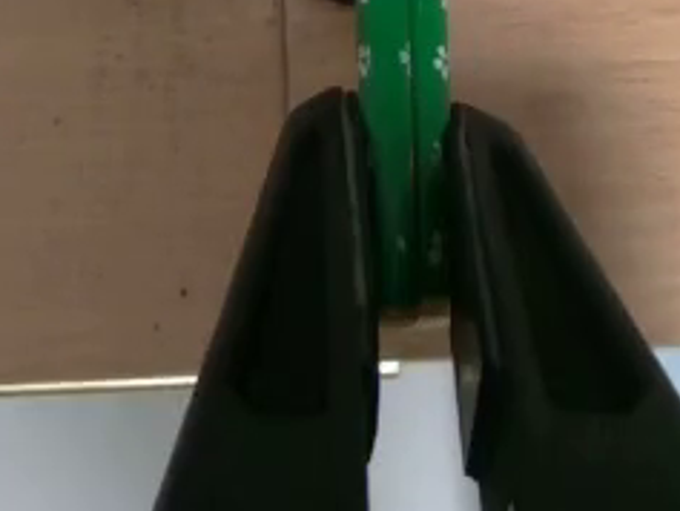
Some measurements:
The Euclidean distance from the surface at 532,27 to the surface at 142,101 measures 0.07 meters.
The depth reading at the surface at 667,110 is 0.16 meters.
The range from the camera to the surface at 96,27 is 0.16 meters.
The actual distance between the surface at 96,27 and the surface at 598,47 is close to 0.09 meters.
